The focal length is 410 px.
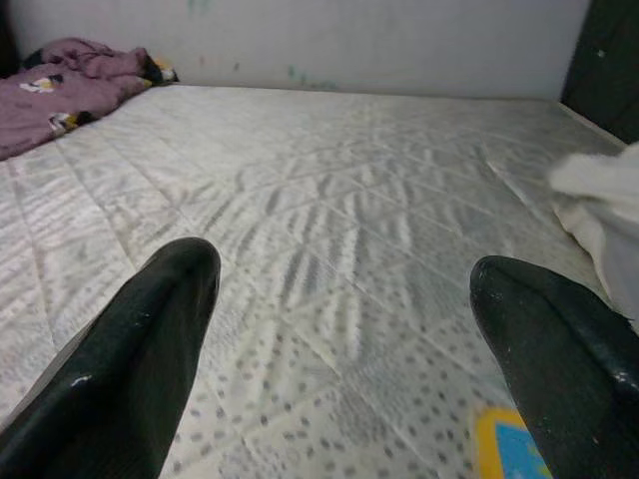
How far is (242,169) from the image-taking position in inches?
30.04

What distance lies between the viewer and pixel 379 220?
61.0 cm

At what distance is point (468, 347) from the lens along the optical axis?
1.307 feet

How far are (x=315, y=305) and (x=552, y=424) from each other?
1.238 feet

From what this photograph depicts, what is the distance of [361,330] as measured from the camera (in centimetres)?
41.3

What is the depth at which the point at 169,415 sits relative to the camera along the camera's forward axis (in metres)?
0.074

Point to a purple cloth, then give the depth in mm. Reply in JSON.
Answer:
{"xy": [60, 84], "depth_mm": 1184}

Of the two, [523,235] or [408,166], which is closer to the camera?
[523,235]

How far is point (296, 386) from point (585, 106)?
45.36 inches

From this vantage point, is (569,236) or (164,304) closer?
(164,304)

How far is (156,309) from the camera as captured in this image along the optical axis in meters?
0.068

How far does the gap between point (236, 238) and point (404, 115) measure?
734mm

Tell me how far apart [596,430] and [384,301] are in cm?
39.4

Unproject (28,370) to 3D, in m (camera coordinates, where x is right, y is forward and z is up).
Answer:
(-0.265, 0.362, -0.118)

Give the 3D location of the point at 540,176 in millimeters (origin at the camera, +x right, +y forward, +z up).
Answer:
(416, 772, 121)

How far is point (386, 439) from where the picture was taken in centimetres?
31.5

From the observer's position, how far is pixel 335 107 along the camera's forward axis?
1.171m

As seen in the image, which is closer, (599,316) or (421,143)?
(599,316)
